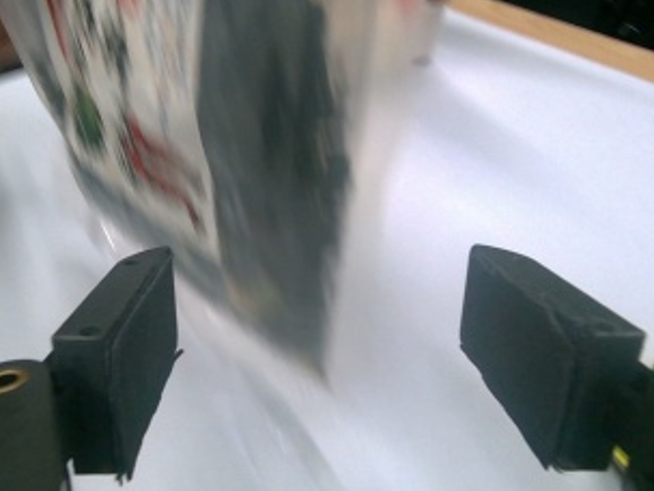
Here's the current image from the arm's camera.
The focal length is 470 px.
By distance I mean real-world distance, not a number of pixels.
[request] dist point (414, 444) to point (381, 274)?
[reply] 8.8 cm
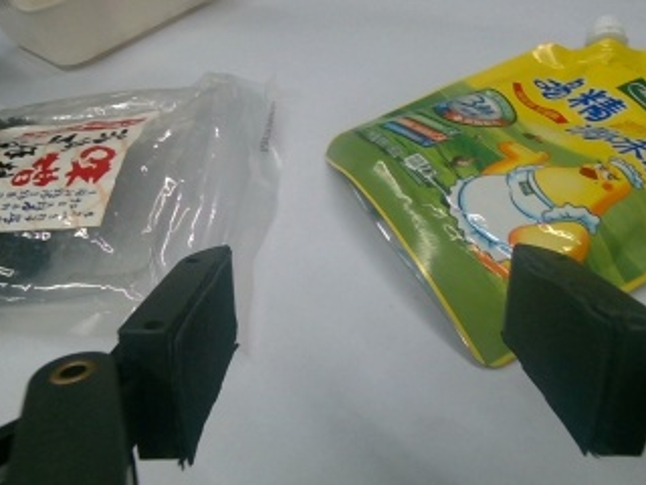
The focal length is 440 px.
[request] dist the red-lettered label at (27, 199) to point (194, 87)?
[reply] 13.3 cm
